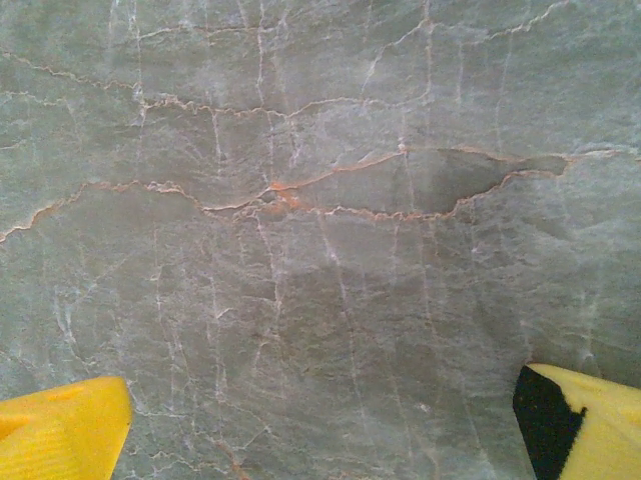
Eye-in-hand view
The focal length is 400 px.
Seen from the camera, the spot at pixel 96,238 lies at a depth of 13.8 cm.
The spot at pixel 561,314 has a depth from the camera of 9.1 cm.
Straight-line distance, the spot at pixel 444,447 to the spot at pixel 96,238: 12.9 cm.
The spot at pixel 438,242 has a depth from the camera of 9.9 cm.
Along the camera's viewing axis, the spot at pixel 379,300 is 10.5 cm out.
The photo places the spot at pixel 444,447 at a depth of 10.2 cm.
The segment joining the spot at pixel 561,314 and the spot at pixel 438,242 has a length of 3.2 cm.
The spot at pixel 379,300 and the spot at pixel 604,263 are 5.2 cm apart.
